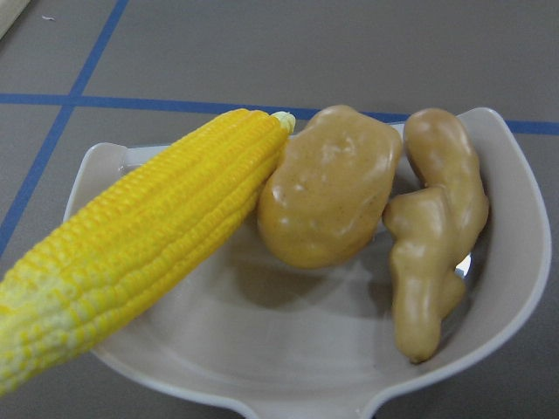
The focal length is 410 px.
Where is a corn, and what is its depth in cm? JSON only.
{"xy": [111, 261], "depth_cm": 14.6}
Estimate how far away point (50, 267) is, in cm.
14.0
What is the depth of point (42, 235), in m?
0.247
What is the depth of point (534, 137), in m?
0.252
